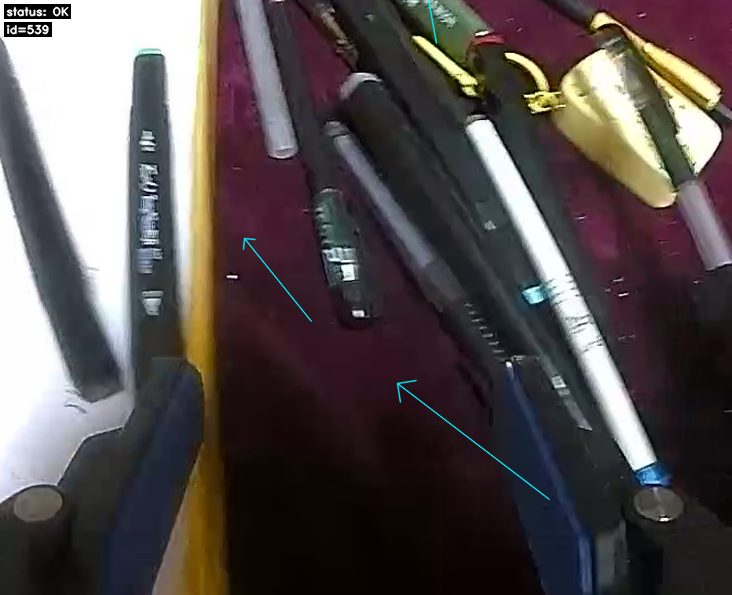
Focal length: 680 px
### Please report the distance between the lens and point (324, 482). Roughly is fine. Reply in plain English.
The distance between the lens and point (324, 482) is 7 in.

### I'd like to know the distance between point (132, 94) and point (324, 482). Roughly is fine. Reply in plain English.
From point (132, 94) to point (324, 482) it is 5 in.

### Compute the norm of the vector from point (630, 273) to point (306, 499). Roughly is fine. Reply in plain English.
Straight-line distance, point (630, 273) to point (306, 499): 5 in.

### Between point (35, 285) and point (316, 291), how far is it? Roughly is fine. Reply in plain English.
The real-world distance between point (316, 291) and point (35, 285) is approximately 3 in.

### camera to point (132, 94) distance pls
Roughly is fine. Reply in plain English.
Point (132, 94) is at a depth of 8 in.

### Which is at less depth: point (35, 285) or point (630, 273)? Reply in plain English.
Between point (35, 285) and point (630, 273), the lens is nearest to point (35, 285).

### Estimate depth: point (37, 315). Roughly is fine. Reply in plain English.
Point (37, 315) sits 7 in from the camera.

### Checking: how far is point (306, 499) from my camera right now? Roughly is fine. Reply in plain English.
Point (306, 499) lies at roughly 7 in from the camera.

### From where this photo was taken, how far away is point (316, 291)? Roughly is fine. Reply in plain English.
In this image, the depth of point (316, 291) is roughly 8 in.

